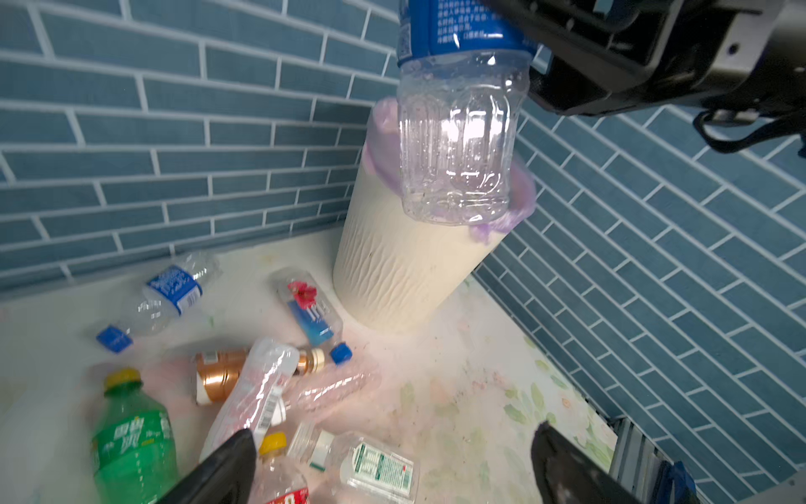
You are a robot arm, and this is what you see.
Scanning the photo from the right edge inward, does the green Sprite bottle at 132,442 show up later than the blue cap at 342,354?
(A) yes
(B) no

A

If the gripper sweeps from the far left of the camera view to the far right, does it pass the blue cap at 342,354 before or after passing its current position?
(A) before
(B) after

A

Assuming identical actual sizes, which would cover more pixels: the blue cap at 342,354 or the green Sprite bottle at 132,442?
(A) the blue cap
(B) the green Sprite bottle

B

